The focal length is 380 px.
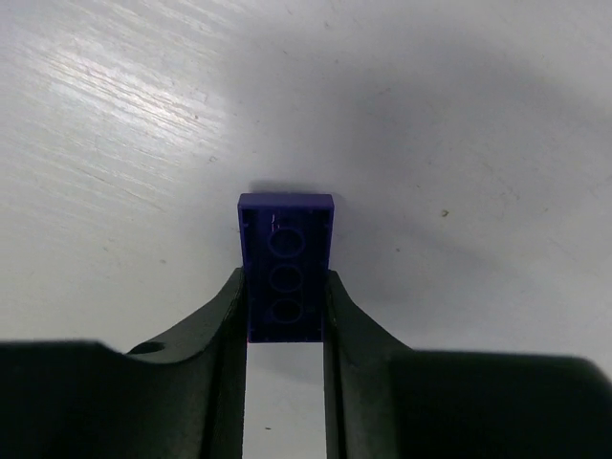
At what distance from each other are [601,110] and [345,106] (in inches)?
3.35

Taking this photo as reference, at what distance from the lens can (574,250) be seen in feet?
0.490

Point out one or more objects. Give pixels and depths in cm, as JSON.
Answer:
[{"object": "purple brick", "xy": [285, 251], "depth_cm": 12.7}]

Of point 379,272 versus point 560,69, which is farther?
point 379,272

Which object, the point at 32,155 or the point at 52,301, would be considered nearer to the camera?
the point at 32,155

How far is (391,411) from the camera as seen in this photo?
3.1cm

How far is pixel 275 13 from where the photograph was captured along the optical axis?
0.105 metres

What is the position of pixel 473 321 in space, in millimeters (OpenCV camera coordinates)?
(76, 40, 167)

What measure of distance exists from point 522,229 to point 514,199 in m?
0.014

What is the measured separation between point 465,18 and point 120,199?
125 millimetres

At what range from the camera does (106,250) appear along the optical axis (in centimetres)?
14.1

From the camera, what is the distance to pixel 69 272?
145 mm

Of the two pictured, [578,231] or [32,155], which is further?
[578,231]

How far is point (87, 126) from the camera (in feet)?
0.388

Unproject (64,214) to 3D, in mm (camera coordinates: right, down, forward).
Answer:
(-86, -6, 133)

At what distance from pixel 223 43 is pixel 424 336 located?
143mm

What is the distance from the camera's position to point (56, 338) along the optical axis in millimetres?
161

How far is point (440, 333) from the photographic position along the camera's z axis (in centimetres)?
16.9
